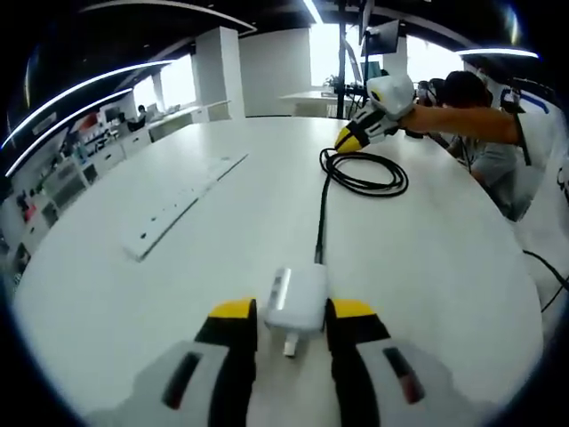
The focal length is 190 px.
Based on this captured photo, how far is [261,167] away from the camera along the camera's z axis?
323mm

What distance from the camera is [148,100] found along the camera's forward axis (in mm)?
3841

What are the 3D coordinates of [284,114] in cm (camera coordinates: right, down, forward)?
(-11.9, -268.4, 461.3)

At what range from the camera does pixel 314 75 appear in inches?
143.94

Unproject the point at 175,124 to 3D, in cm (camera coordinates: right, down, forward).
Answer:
(-177.6, -139.8, 231.8)

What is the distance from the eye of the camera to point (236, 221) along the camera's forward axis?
21.4 centimetres

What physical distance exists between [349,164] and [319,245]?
0.210 metres

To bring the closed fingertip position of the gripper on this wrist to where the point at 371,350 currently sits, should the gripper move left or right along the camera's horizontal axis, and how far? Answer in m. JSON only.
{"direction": "right", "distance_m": 0.036}

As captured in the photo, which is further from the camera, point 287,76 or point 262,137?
point 287,76

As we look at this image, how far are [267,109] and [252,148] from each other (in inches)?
199.12

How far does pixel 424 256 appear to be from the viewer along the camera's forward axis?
0.155 meters

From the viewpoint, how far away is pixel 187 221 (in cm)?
21.6

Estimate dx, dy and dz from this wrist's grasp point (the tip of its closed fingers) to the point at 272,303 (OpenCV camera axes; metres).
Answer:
(-0.006, 0.001, -0.027)

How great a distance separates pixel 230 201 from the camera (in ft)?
0.805

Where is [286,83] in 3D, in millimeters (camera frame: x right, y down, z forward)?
(-44, -3367, 4029)

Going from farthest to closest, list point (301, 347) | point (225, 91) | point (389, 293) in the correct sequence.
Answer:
point (225, 91) → point (389, 293) → point (301, 347)

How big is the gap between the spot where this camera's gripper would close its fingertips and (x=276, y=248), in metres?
0.058

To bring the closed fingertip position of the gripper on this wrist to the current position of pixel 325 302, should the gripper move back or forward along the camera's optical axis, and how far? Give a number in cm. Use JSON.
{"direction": "back", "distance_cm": 2.3}

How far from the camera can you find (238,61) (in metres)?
3.230

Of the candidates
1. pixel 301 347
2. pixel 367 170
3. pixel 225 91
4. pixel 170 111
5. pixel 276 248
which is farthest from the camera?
pixel 170 111

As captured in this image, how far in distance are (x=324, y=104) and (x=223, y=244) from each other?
7.077 feet

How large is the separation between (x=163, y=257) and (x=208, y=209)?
0.090m

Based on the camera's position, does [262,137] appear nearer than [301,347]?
No

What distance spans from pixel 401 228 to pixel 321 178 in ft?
0.468

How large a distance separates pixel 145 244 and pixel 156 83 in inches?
270.33

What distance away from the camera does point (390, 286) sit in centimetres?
13.7
